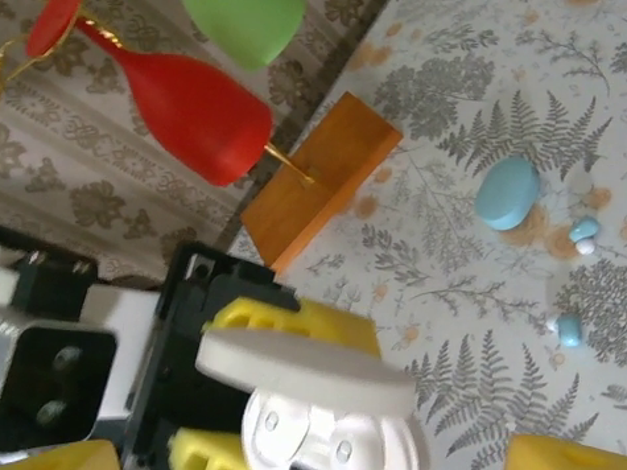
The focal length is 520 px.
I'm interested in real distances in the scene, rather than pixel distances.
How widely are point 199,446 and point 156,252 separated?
1.968 feet

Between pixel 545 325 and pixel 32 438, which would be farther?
pixel 545 325

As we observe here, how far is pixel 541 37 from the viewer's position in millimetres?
498

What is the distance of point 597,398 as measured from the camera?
0.331 m

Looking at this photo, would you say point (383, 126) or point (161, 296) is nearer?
point (161, 296)

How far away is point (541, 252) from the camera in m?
0.402

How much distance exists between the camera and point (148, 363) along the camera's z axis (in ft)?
0.642

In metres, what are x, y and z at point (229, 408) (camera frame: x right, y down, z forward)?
(-0.034, 0.070, 0.204)

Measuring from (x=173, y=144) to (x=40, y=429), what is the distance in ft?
0.924

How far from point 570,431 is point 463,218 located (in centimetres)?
20.0

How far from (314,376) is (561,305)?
31.8 cm

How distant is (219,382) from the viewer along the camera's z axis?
0.662 feet

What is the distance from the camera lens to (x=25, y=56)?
0.576 meters

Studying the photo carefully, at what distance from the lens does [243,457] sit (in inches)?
6.51

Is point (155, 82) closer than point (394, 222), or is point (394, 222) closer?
point (155, 82)

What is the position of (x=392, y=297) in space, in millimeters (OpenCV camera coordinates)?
(74, 59, 480)

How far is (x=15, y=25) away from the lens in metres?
0.563
